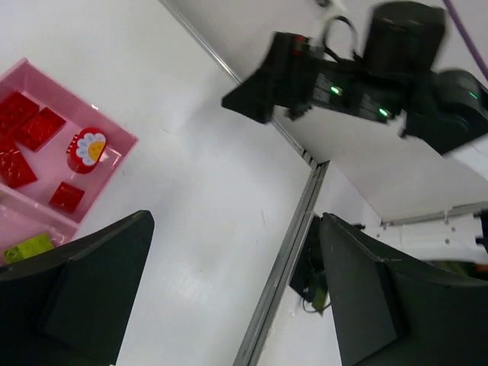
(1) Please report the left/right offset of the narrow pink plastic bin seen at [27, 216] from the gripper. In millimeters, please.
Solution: left: 272
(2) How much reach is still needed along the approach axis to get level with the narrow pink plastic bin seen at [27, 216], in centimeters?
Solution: 12.5
